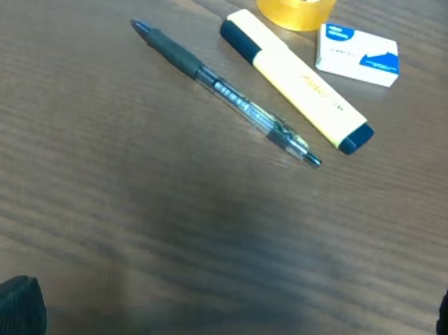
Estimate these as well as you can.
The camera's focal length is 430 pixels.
(1) Suppose a sheet of paper hides the photo's right half. Would most of the yellow highlighter at x=307, y=91 be hidden?
A) yes B) no
Solution: A) yes
(2) To crop away whatever lies beyond the yellow highlighter at x=307, y=91, on the side opposite the black pen at x=184, y=60, which edge of the image would you trim, right or left?
A) right B) left
Solution: A) right
